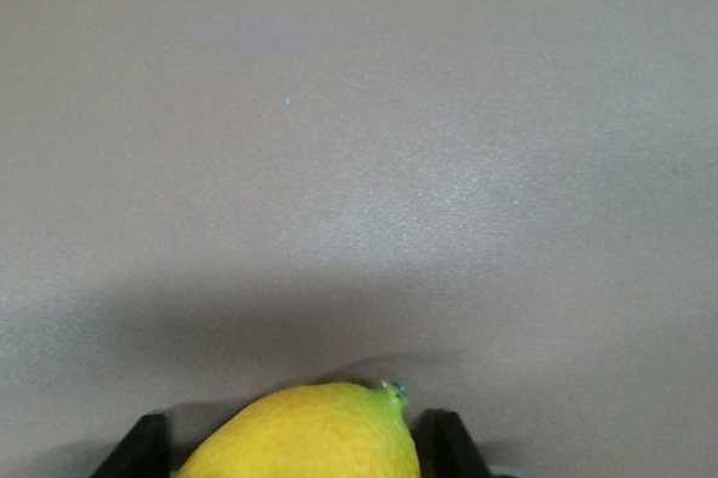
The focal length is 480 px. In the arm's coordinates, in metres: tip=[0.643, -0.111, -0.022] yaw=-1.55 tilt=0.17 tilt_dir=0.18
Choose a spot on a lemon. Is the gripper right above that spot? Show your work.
Lemon: pixel (306, 468)
Where the gripper would land: (302, 422)
Offset right in the image ≈ 0.005 m
Offset up in the image ≈ 0.006 m (measured in the arm's xy plane; from this camera angle, the point appears below the landing spot)
Image right, in the arm's axes = (cos(yaw), sin(yaw)) = (cos(-1.55), sin(-1.55)) = (0.021, -1.000)
Image up, in the arm's axes = (-sin(yaw), cos(yaw)) = (1.000, 0.021)
Move = offset right · image right + offset up · image up = 0.005 · (0.021, -1.000) + 0.006 · (1.000, 0.021) = (0.006, -0.005) m
New position = tip + move = (0.643, -0.111) + (0.006, -0.005) = (0.649, -0.116) m
Length of the move = √(0.006² + (-0.005)²) = 0.008 m
Lined up (within 0.02 m)? 0.008 < 0.02, so yes
